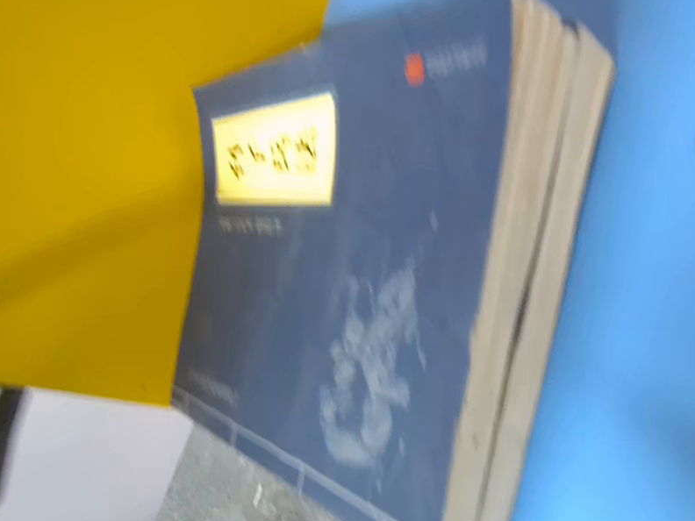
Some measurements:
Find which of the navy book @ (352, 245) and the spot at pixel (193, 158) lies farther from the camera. the spot at pixel (193, 158)
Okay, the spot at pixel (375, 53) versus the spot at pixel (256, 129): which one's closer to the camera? the spot at pixel (375, 53)
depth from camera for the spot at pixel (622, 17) approx. 0.156 m
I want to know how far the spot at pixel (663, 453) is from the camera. approx. 0.111 m
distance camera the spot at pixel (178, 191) approx. 0.284 m
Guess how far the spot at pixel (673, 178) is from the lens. approx. 0.128 m
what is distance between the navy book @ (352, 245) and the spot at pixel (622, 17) approx. 0.097 m
